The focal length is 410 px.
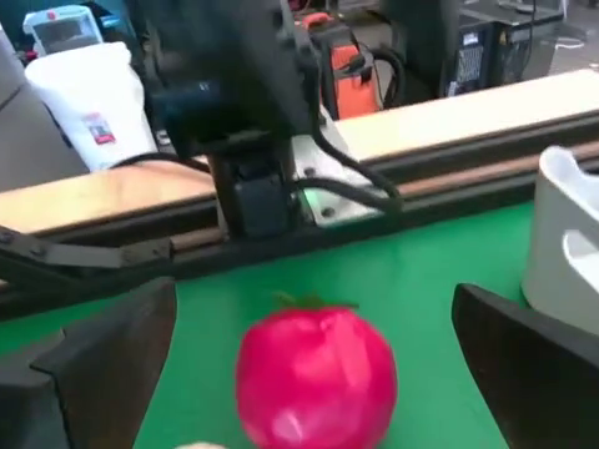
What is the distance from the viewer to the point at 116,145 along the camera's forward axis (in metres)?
1.991

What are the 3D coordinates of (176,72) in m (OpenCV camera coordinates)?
(-0.057, -0.070, 0.183)

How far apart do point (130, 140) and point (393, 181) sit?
1964 millimetres

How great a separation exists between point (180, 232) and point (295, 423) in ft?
0.657

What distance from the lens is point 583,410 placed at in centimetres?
6.9

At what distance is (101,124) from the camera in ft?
6.232

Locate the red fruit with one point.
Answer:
[317,376]

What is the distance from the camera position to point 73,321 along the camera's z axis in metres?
0.255

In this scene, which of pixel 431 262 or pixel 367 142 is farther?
pixel 367 142

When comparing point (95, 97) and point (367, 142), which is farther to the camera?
point (95, 97)

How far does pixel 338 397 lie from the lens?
0.473 ft

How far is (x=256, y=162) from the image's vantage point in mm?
244

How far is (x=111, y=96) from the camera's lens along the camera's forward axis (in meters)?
1.852

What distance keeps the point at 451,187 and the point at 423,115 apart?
148 mm

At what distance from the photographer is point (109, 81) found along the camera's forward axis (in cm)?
182.0

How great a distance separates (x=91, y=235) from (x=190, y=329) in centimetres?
12.0

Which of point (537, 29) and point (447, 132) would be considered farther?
point (537, 29)

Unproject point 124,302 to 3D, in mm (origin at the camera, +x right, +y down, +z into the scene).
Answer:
(-38, 17, 86)
